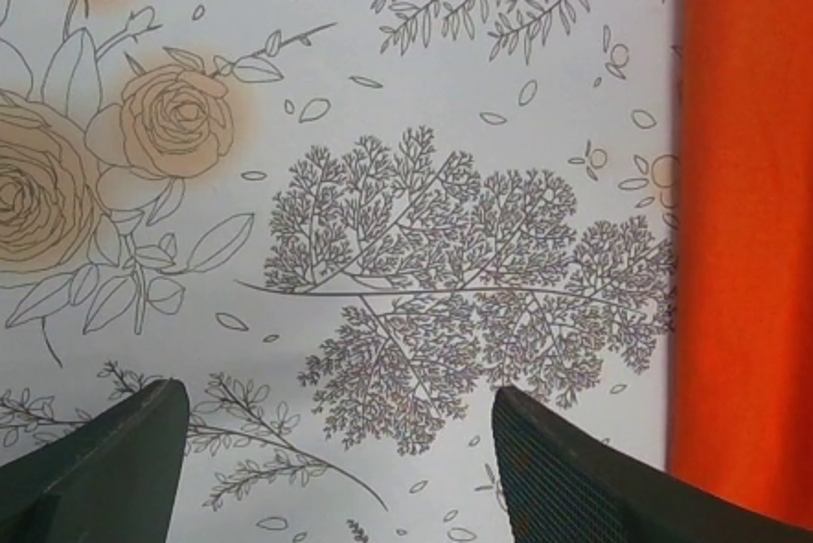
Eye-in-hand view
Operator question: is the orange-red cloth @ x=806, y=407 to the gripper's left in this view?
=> No.
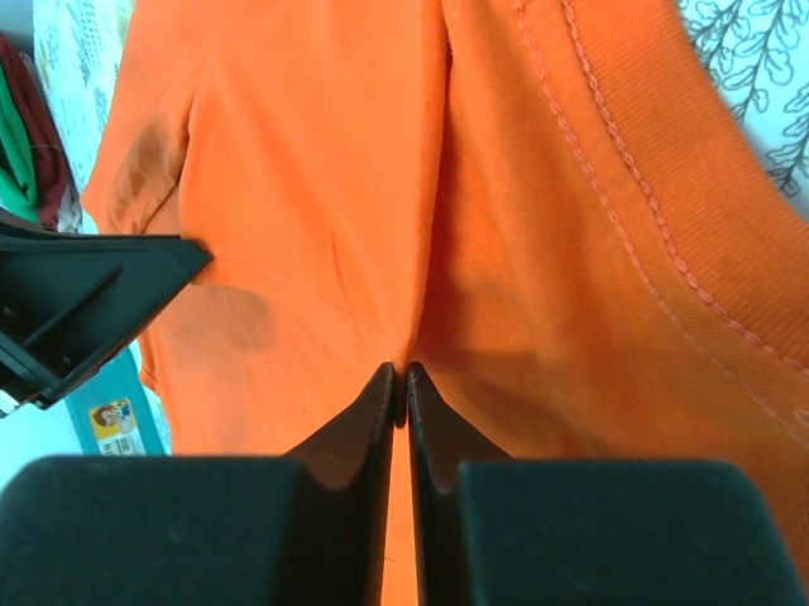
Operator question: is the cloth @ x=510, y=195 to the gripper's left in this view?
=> No.
